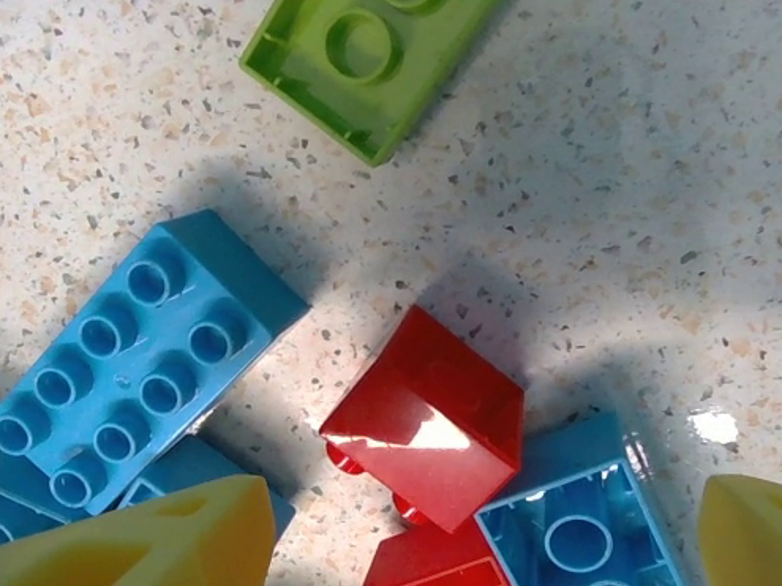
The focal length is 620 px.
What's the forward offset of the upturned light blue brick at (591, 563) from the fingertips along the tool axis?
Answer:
About 16 millimetres
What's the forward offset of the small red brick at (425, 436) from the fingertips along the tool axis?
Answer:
About 15 millimetres
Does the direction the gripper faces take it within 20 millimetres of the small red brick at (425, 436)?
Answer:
Yes
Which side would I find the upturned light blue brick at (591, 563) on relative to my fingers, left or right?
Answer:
Right
